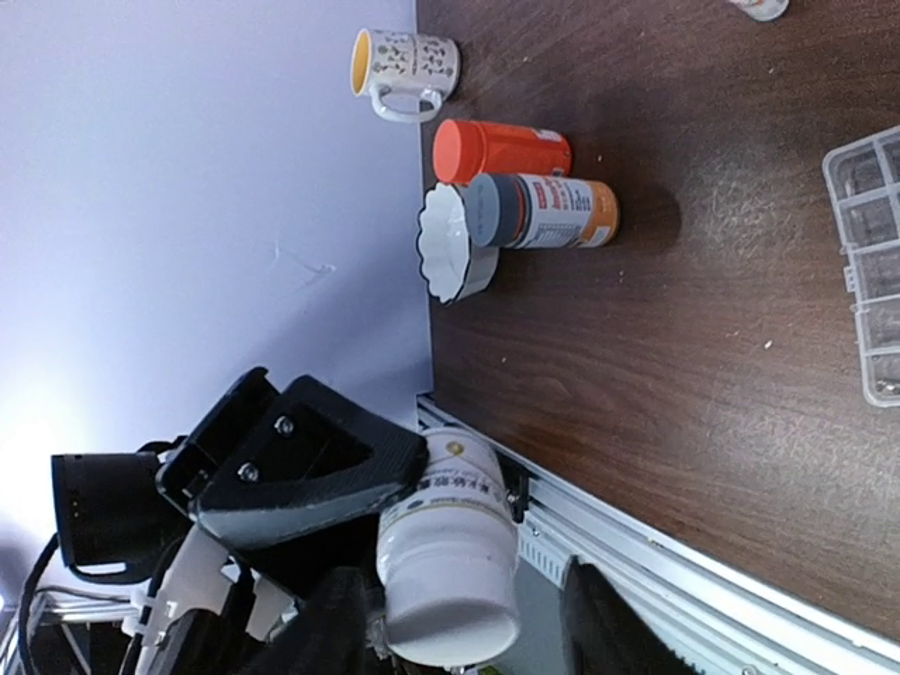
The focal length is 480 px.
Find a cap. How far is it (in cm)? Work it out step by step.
Location: (495, 197)
Edge pixels: (494, 175), (494, 245)
Size in the image = 245 - 175 = 70 px
Actual size: about 4.6 cm
Distance from the camera = focal length * actual size / size in the image = 480 * 4.6 / 70 = 31.5 cm
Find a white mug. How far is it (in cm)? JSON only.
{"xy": [404, 63], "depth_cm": 49.5}
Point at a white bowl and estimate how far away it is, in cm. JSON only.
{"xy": [457, 267], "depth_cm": 51.9}
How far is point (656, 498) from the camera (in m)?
0.332
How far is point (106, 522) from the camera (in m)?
0.161
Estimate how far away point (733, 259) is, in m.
0.258
